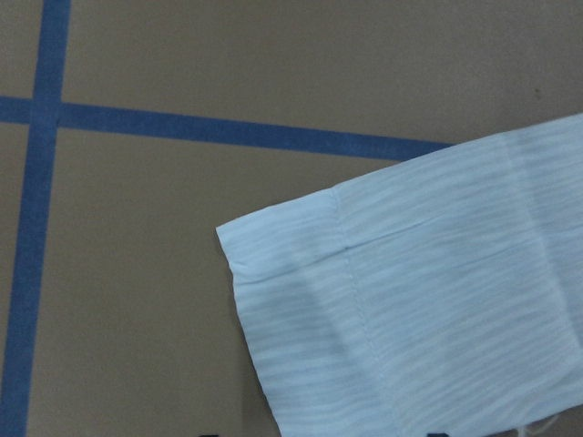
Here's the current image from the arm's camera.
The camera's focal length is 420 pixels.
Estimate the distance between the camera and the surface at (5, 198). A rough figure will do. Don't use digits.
One hundred fifty-five millimetres.
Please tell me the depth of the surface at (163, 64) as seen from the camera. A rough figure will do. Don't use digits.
One hundred sixty-six millimetres.
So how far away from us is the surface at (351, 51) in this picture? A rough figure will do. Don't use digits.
One hundred seventy-eight millimetres.
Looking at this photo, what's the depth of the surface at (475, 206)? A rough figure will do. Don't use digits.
One hundred seventy-nine millimetres.
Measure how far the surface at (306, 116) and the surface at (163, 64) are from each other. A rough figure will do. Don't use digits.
Sixty millimetres.
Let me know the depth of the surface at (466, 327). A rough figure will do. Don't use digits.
One hundred seventy-five millimetres.
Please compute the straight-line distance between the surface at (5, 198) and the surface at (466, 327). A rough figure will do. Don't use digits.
One hundred eighty-six millimetres.
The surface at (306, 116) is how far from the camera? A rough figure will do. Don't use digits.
One hundred seventy-three millimetres.
